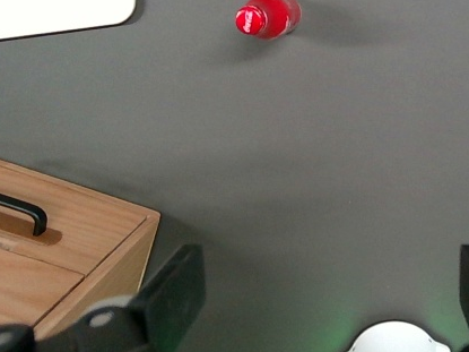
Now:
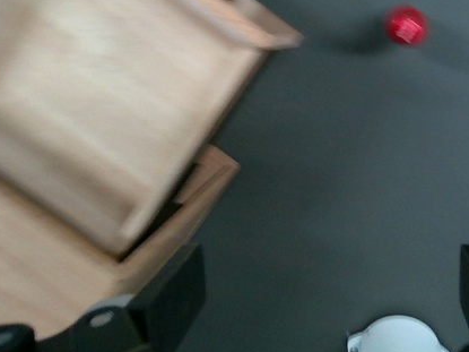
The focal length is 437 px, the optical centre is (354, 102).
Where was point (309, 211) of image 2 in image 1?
[248, 241]
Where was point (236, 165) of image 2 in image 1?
[155, 216]
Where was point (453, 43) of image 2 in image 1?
[340, 19]
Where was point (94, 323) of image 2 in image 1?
on the gripper
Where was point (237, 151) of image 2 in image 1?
[151, 200]
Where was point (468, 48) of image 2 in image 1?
[357, 20]
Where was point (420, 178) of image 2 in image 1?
[353, 173]
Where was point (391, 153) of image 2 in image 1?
[313, 155]
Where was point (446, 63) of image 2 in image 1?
[340, 43]
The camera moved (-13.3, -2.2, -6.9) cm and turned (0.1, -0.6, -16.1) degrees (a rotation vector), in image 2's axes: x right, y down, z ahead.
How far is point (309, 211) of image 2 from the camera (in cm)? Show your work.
Match in image 1: (248, 241)
Lens distortion: small
Without the rotation = (248, 241) rotated by (-0.1, 0.6, 16.1) degrees = (218, 207)
Shift in x = 218 - 309 = -91 px
Pixels from centre = 218 - 354 = -136 px
Depth = (focal length * move right - pixels from centre * move ahead) / shift = (437 * (-13.3) - (-136) * (-6.9)) / (-91) = (-5812.1 - 938.4) / (-91) = -6750.5 / (-91) = 74.2 cm
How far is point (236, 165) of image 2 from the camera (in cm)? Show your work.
Match in image 1: (155, 216)
Lens distortion: small
Without the rotation = (155, 216) rotated by (-0.1, 0.6, 16.1) degrees = (137, 157)
Shift in x = 137 - 236 = -99 px
Pixels from centre = 137 - 354 = -217 px
Depth = (focal length * move right - pixels from centre * move ahead) / shift = (437 * (-13.3) - (-217) * (-6.9)) / (-99) = (-5812.1 - 1497.3) / (-99) = -7309.4 / (-99) = 73.8 cm
